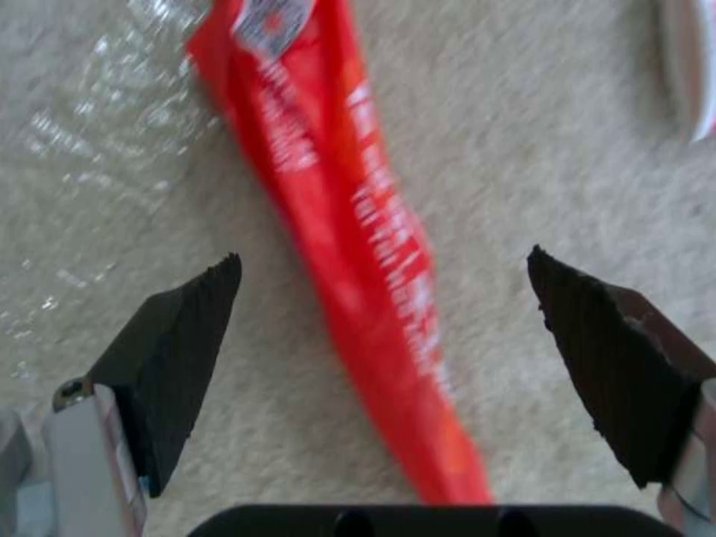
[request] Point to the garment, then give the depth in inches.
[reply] Not in view
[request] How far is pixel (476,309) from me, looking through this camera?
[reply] Roughly 6.4 in
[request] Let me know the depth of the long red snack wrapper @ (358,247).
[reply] Roughly 4.5 in
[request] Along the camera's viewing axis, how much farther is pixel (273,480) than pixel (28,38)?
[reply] Roughly 1.3 in
